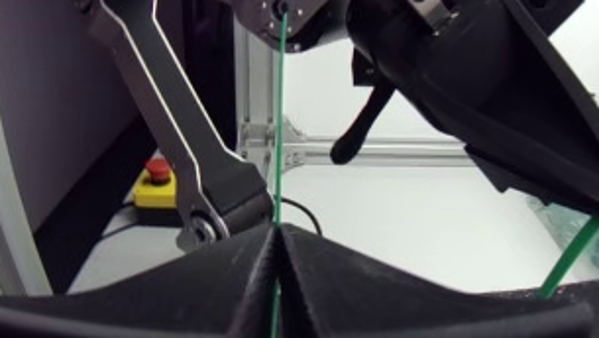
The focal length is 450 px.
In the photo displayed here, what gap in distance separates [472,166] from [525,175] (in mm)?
714

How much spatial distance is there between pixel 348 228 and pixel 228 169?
10.84 inches

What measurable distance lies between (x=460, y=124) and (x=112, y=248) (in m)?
0.54

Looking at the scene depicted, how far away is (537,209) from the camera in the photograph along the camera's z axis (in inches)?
25.38

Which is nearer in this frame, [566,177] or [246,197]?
[566,177]

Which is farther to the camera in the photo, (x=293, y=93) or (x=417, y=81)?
(x=293, y=93)

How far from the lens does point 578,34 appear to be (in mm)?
710

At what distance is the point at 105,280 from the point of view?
50.7 cm

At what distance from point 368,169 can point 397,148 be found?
2.65 inches

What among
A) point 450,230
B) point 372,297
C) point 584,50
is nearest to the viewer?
point 372,297

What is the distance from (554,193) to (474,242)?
20.36 inches

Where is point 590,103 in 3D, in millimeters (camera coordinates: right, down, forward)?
(83, -16, 107)

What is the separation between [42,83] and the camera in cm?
164.7

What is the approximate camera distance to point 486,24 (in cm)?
13.2

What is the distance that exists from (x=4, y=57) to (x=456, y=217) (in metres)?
1.58

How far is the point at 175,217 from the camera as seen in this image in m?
0.61

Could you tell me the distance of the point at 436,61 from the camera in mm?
138

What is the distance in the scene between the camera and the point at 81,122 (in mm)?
2022

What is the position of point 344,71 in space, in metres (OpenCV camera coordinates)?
(0.079, -0.168, 0.762)

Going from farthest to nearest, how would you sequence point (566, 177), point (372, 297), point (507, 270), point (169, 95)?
point (507, 270)
point (169, 95)
point (566, 177)
point (372, 297)

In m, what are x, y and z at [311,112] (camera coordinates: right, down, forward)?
(0.021, -0.100, 0.800)

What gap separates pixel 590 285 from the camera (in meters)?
0.47
